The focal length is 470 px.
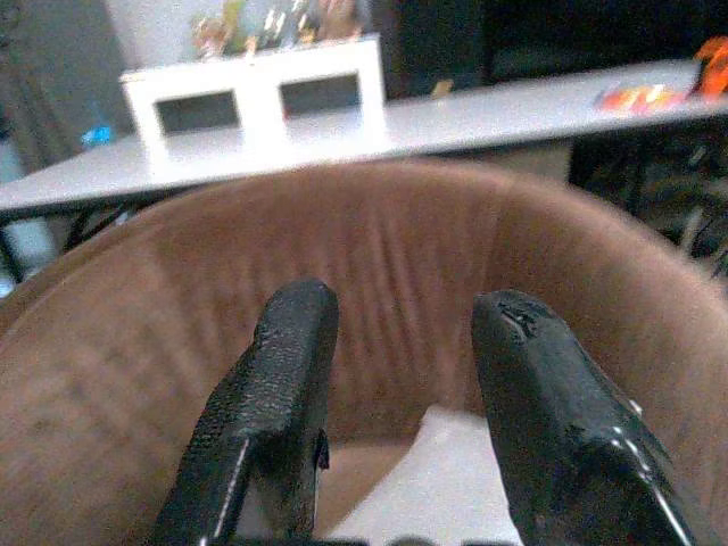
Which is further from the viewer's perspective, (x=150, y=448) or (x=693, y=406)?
(x=150, y=448)

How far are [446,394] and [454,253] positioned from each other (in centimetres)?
18.0

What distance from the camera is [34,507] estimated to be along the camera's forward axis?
1.432 feet

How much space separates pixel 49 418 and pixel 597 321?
21.95 inches

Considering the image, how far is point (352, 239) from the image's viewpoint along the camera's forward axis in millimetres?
589

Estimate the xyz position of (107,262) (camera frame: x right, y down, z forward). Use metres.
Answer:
(-0.314, -0.016, 0.547)

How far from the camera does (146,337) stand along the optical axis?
538 millimetres

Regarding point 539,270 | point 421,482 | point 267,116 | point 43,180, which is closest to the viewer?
point 421,482

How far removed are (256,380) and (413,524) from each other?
0.344 m

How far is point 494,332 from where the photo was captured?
0.084 m

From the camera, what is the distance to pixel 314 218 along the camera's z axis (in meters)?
0.596

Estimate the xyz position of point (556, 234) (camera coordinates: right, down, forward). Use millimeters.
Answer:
(206, -45, 515)

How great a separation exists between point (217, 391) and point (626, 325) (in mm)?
466

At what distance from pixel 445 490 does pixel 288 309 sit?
361 mm

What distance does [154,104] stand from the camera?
122.7cm

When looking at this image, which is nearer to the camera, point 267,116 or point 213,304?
point 213,304

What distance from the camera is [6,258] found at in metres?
0.790

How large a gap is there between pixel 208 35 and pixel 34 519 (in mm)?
1383

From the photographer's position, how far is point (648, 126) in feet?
2.532

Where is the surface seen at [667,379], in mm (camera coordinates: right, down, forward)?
(265, 93, 415)

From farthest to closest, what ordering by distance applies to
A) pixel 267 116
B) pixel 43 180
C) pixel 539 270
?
pixel 267 116 > pixel 43 180 > pixel 539 270

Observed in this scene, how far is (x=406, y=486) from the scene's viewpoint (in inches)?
15.70

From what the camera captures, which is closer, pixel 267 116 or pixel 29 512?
pixel 29 512
